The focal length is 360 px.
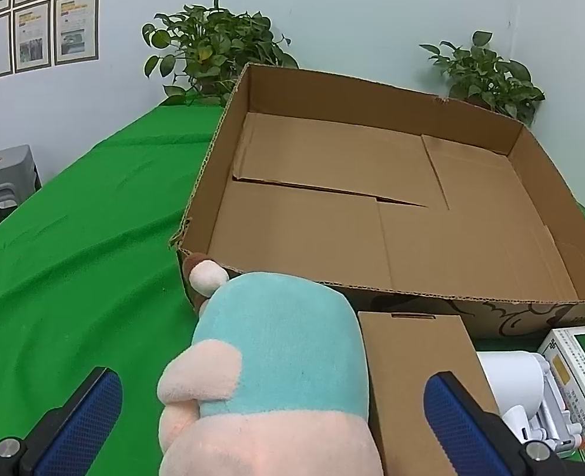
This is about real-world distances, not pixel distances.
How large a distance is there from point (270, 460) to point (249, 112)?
1.597 ft

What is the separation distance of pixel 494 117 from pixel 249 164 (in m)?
0.401

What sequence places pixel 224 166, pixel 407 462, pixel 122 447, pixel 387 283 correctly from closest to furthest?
pixel 407 462 → pixel 122 447 → pixel 387 283 → pixel 224 166

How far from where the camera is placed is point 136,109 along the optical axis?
1.386m

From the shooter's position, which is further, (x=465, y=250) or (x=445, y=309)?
(x=465, y=250)

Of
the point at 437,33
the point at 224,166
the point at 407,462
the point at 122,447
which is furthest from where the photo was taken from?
the point at 437,33

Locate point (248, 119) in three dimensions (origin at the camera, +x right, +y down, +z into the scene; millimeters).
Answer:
(-61, -170, 496)

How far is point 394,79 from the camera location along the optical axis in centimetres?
129.0

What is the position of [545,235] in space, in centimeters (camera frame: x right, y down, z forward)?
(34.9, -1.1, 41.2)

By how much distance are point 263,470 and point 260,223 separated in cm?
25.9

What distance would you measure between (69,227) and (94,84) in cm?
130.7

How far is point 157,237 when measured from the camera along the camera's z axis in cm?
36.8

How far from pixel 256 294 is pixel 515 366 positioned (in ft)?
0.597

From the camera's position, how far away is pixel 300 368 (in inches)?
5.56

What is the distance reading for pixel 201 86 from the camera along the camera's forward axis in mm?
995

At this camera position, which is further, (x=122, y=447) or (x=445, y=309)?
(x=445, y=309)

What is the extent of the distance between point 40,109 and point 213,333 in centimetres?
183.0

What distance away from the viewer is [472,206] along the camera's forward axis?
1.404 ft

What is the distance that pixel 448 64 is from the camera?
3.779 ft

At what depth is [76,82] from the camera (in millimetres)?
1312

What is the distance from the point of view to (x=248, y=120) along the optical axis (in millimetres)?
493

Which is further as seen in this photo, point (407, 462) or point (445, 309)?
point (445, 309)

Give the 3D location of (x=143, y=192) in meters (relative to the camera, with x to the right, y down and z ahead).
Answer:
(-0.200, -0.064, 0.459)
